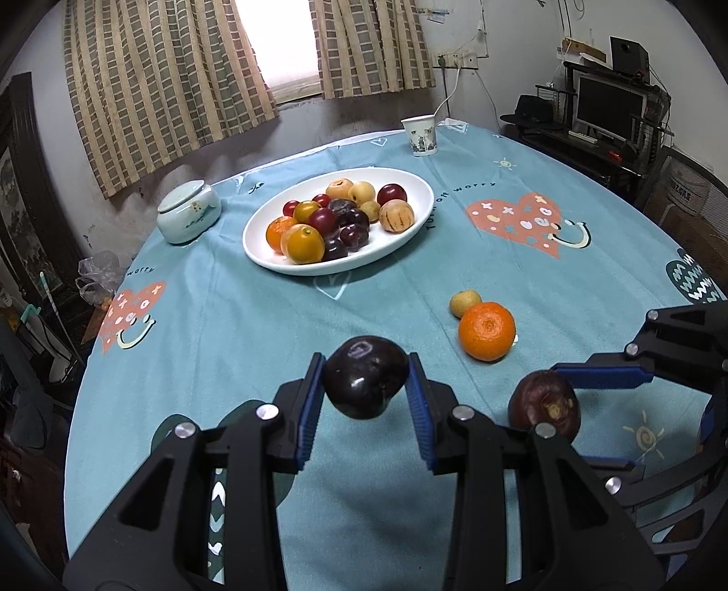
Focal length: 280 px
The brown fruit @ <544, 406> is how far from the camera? approx. 9.8 centimeters
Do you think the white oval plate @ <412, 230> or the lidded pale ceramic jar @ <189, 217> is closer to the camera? the white oval plate
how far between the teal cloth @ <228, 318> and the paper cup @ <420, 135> approx. 48.5 centimeters
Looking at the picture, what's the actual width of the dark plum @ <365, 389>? approx. 2.9 centimeters
